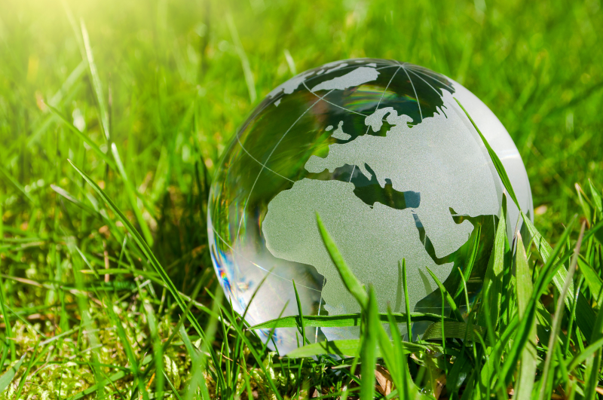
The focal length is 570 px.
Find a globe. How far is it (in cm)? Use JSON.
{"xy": [357, 194], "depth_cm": 13.5}
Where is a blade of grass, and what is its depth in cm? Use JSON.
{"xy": [346, 320], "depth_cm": 13.8}
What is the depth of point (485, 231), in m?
0.14
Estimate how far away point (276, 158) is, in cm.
14.6
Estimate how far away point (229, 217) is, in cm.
15.1
